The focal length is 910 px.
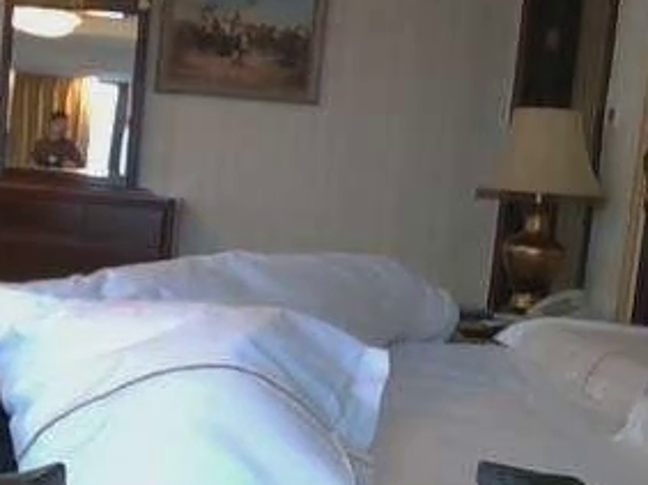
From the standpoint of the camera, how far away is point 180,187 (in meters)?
4.182

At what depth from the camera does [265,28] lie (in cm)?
416.8

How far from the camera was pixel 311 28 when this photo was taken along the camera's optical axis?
418.9cm

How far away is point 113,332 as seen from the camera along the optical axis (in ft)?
3.083

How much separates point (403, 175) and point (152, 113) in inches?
46.90

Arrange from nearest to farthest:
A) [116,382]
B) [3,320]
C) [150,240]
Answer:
[116,382], [3,320], [150,240]

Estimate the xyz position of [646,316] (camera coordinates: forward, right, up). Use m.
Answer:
(2.641, 0.894, -0.207)

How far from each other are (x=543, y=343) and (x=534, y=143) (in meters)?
0.922

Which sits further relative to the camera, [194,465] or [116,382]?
[116,382]

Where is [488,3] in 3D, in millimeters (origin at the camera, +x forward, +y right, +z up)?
(4259, 732, 1086)

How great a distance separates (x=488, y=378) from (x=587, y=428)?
39.3cm

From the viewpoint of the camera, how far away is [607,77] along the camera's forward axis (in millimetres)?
3198

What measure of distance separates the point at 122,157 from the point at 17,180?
1.642ft

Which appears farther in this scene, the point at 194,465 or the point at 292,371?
the point at 292,371

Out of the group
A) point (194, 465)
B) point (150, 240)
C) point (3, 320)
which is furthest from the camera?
point (150, 240)

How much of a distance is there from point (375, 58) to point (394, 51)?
0.089m

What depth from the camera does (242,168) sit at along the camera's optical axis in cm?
420.4

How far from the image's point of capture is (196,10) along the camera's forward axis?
4133 millimetres

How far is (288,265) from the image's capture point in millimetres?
1678

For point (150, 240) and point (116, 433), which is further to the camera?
point (150, 240)

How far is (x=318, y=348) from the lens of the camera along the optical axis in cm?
104.3

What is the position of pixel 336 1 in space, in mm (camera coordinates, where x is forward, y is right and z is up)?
(4195, 46, 1099)

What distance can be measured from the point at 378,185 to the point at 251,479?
3.579 m
